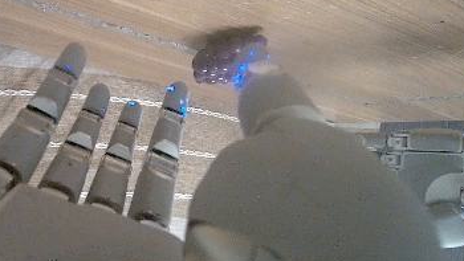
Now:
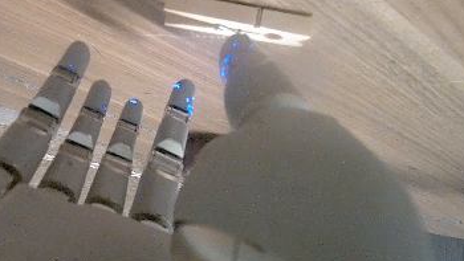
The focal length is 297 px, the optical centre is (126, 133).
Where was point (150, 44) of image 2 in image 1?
out of view
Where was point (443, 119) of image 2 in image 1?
out of view
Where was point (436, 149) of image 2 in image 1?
out of view
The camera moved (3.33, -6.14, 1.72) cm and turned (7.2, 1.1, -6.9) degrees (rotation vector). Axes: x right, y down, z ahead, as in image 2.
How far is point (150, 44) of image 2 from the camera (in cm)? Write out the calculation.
Match in image 1: out of view, so can't triangulate
Depth by eye ≈ 21.5 cm
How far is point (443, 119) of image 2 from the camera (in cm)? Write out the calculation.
Match in image 1: out of view, so can't triangulate
Depth by eye ≈ 20.3 cm
